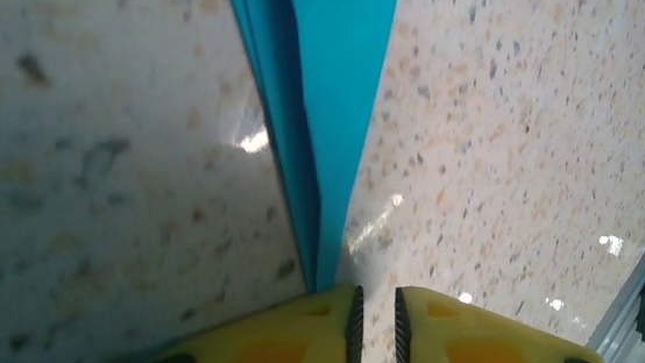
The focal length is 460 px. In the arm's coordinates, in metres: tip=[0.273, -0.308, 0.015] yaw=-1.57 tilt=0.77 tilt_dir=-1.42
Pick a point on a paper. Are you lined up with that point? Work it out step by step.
Paper: at (332, 38)
Spot straight below the gripper: (363, 297)
Error right in the picture: about -0.007 m
Error up in the picture: about 0.055 m
Picture right, in the arm's axes = (cos(yaw), sin(yaw)) = (cos(-1.57), sin(-1.57)) = (0.001, -1.000)
Picture up, in the arm's axes = (-sin(yaw), cos(yaw)) = (1.000, 0.001)
Move = error right * picture right + error up * picture up = -0.007 * (0.001, -1.000) + 0.055 * (1.000, 0.001) = (0.055, 0.007) m
New position = tip + move = (0.273, -0.308) + (0.055, 0.007) = (0.328, -0.301) m
Length of the move = sqrt(0.055^2 + 0.007^2) = 0.055 m
Lined up (within 0.02 m)? 0.055 >= 0.02, so no
